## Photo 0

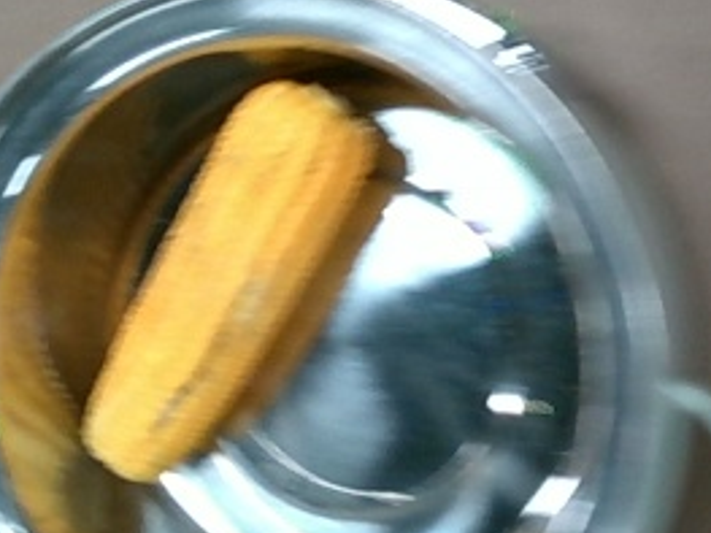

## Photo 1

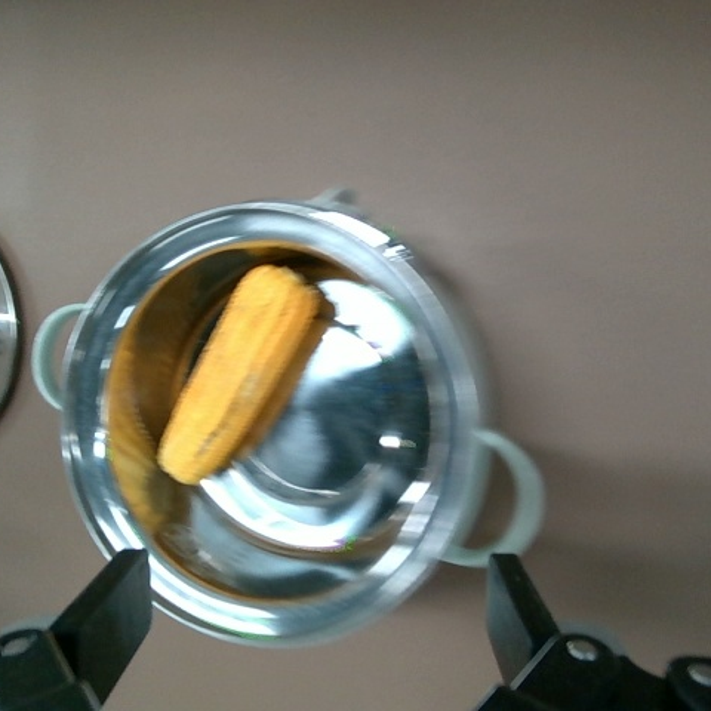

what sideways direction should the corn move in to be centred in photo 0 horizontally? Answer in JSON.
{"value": "right"}

